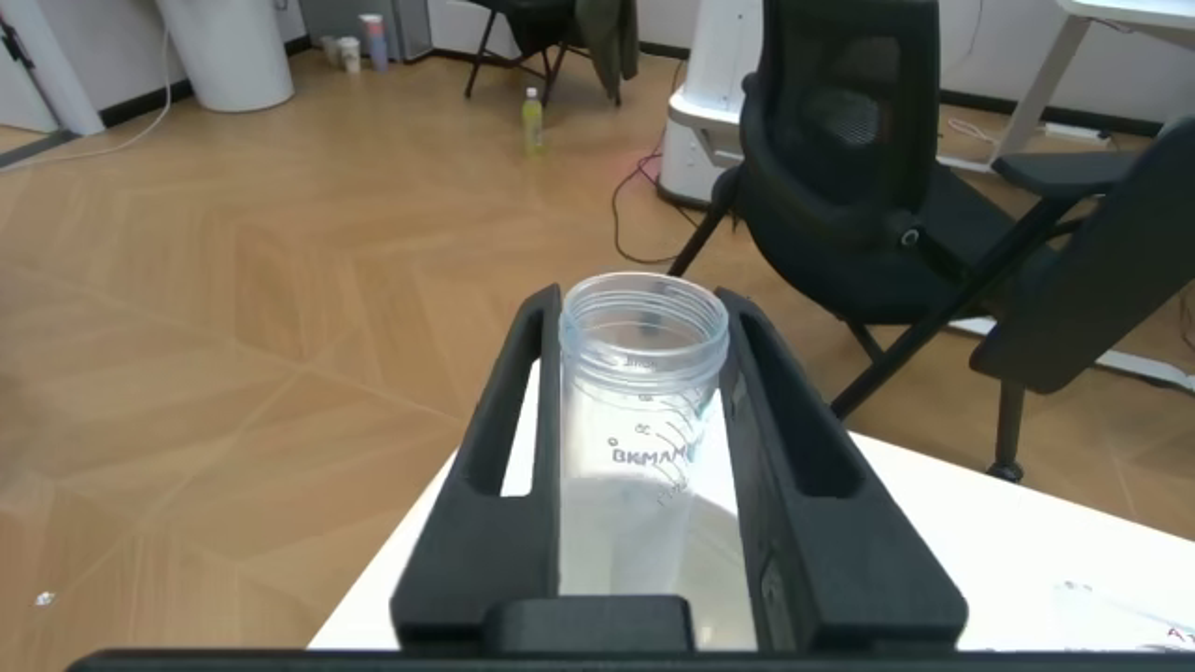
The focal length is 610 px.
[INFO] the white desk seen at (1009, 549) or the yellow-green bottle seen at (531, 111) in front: The white desk.
